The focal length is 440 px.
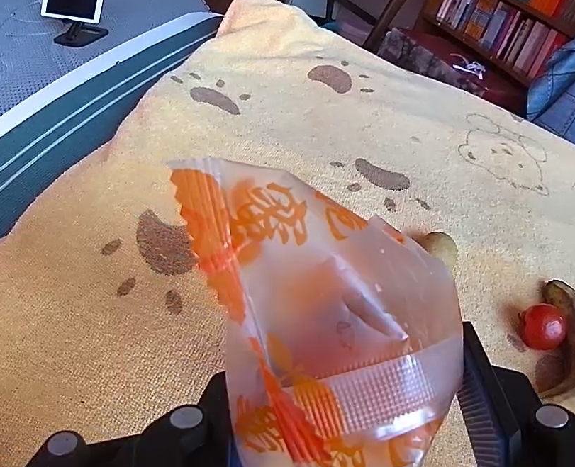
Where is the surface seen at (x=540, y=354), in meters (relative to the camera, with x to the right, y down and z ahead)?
(0.150, 0.076, 0.225)

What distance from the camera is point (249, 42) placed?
16.07 inches

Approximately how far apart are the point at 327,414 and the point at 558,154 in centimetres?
45.7

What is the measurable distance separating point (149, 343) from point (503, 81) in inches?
62.16

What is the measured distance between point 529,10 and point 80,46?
1.579m

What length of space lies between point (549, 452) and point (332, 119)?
326mm

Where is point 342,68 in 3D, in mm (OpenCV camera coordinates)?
(52, -166, 415)

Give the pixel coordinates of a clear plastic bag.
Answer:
[335,329]

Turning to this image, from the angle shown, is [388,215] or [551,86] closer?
[388,215]

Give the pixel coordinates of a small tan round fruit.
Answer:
(441,247)

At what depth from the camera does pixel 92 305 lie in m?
0.190

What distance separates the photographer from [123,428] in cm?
15.6

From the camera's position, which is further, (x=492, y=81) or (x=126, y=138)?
(x=492, y=81)

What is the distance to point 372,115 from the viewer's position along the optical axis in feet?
1.213

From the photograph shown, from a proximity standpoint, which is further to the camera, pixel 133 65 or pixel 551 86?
pixel 551 86

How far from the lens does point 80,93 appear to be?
0.322m

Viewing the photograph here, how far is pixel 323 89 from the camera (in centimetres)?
38.6

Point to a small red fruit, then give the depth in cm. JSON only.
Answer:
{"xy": [544, 327], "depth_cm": 21.8}

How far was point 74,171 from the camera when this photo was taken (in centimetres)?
23.2

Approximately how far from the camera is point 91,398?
16.0cm
